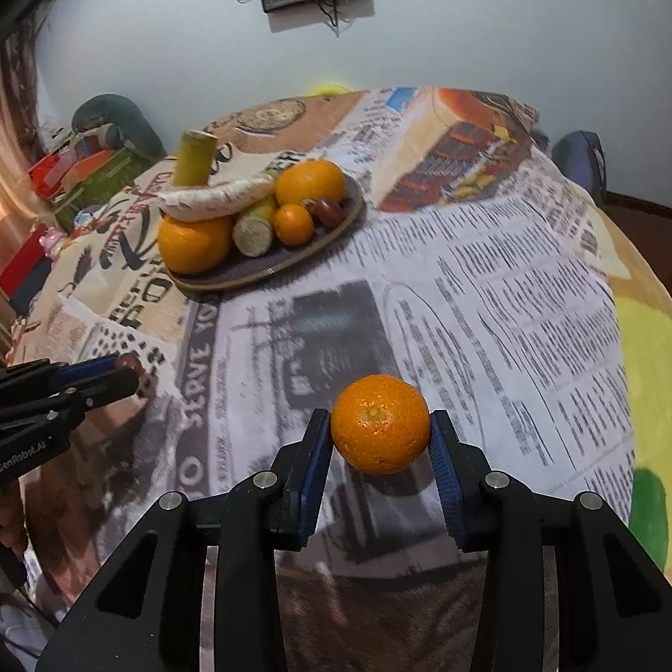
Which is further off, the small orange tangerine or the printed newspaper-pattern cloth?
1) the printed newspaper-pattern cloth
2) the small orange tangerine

1) the printed newspaper-pattern cloth

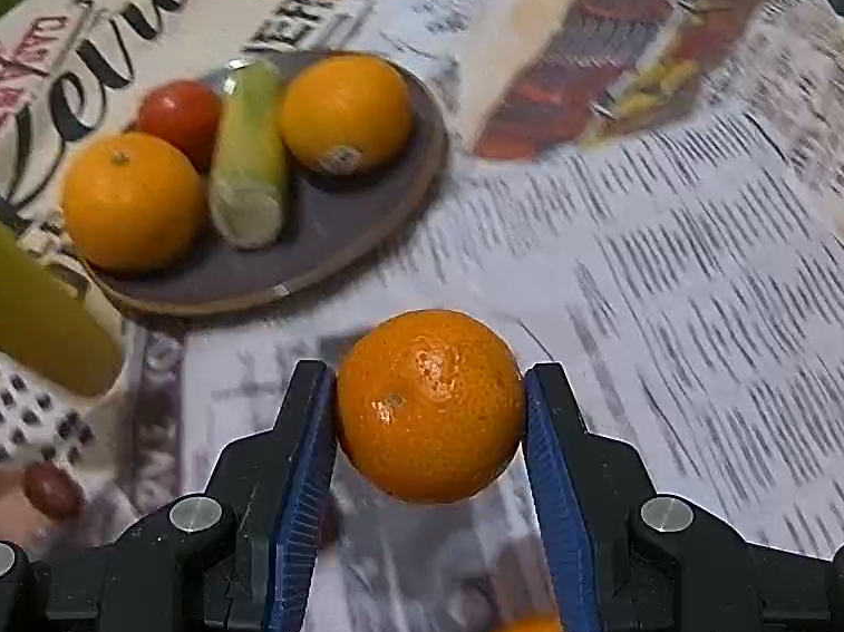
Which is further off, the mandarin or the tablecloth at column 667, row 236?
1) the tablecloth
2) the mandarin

1) the tablecloth

